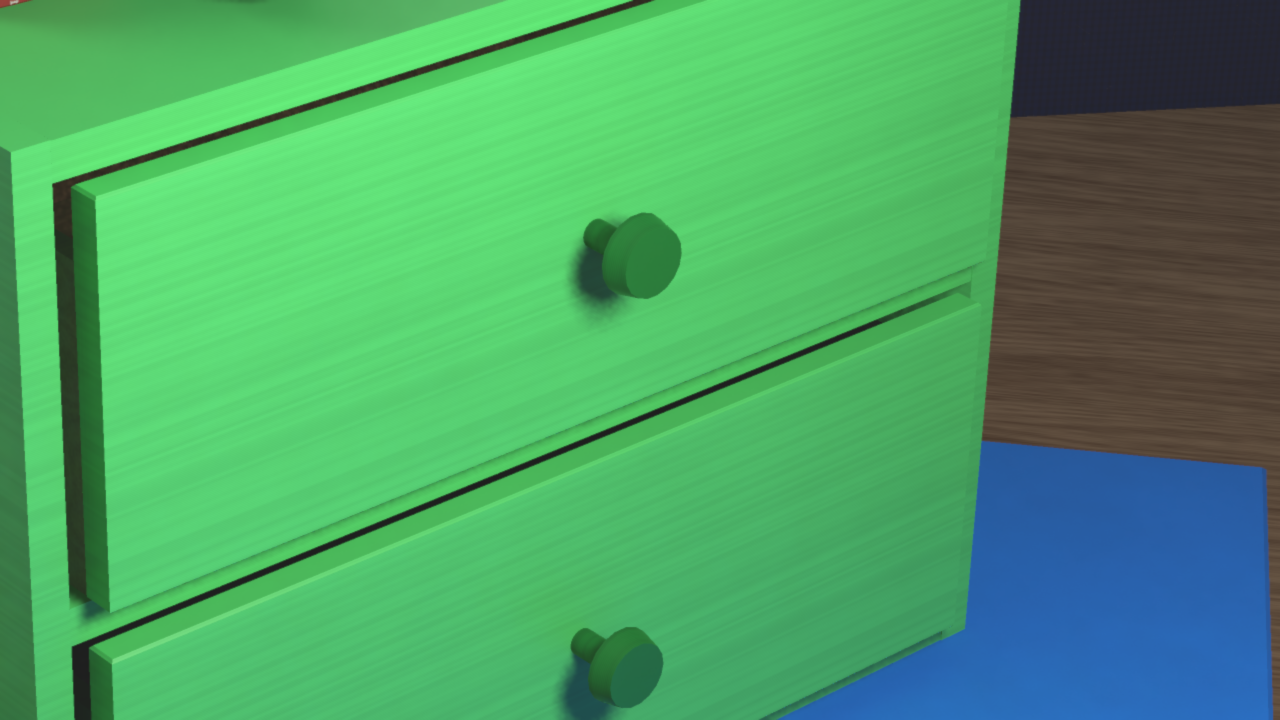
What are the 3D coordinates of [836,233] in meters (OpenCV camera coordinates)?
(0.067, -0.043, 1.295)

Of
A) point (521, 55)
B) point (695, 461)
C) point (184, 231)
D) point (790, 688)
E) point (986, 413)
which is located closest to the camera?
point (184, 231)

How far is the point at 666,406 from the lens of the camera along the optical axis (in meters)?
1.506

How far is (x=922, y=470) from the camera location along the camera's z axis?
1.380m

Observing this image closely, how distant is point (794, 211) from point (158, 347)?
26.4 cm

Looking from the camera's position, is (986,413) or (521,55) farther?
(986,413)

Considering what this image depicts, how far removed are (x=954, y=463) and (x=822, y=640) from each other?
82mm

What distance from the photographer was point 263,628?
1174mm

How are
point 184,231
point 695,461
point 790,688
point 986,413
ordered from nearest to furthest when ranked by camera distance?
1. point 184,231
2. point 695,461
3. point 790,688
4. point 986,413

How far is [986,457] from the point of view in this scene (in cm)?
157.8

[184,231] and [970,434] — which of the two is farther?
[970,434]

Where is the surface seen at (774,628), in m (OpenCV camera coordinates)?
(0.048, 0.096, 1.354)

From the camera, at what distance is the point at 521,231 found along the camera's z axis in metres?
1.187

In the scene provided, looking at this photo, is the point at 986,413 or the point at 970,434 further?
the point at 986,413

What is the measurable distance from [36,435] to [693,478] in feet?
0.901

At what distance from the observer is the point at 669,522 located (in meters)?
1.291

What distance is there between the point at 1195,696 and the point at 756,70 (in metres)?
0.335

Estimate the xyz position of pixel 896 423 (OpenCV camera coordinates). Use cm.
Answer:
(9.2, 2.3, 135.8)

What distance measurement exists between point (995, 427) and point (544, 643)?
209.7cm

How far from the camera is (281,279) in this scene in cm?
112.4

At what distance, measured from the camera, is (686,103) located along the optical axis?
121.8 centimetres

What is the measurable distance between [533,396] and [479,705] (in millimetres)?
112

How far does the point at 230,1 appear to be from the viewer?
1.154m
